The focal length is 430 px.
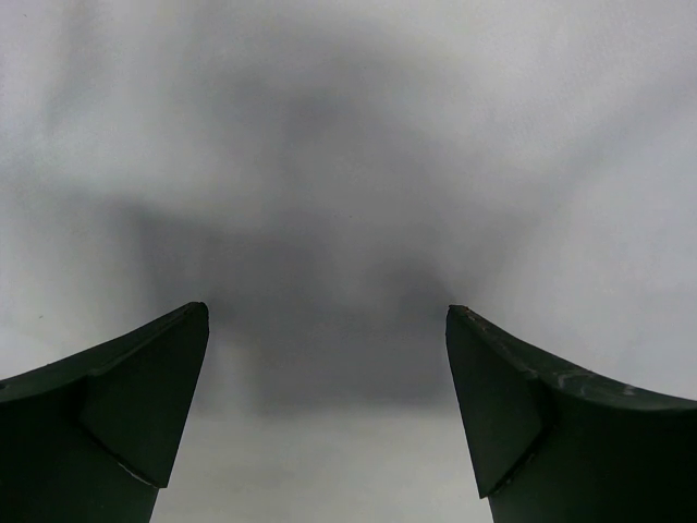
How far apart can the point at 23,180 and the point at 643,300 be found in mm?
215

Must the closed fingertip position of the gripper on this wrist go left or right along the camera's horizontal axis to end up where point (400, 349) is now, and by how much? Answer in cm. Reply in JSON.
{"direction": "right", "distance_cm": 2.8}

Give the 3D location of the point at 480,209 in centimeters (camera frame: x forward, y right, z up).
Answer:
(13.8, 4.5, 1.8)

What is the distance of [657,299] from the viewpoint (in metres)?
0.150

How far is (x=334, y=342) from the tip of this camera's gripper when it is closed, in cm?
1.7

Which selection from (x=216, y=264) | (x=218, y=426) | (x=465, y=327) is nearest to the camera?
(x=465, y=327)

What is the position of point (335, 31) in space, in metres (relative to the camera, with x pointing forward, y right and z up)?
(0.117, -0.001, 0.065)

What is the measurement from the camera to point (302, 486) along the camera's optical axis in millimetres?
196

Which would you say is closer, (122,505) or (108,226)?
(122,505)

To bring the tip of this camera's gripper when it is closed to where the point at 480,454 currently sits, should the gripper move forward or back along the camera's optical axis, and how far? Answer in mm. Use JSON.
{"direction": "back", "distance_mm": 37}

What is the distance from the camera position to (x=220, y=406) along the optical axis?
6.94 inches

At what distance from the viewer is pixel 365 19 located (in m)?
0.115

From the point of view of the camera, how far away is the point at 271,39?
0.387ft

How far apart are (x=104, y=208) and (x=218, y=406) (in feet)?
0.294

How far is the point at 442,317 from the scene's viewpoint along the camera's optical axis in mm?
155

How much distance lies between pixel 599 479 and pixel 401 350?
3.96 inches

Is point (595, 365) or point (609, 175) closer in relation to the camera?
point (609, 175)

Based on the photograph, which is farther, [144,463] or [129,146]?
[129,146]

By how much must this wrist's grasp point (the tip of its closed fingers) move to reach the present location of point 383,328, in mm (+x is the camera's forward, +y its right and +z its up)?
(8, 21, -6)

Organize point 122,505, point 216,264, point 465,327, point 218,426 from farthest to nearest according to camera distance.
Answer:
point 218,426, point 216,264, point 465,327, point 122,505

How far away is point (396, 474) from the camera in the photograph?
192 mm

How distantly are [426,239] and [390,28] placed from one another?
0.209 ft

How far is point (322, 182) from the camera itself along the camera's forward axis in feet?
0.443

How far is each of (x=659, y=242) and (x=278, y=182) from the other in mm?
128

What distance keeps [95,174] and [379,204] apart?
0.300 ft

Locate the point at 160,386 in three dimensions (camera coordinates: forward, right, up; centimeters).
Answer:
(11.3, -4.8, -3.2)

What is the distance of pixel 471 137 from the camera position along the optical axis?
128mm
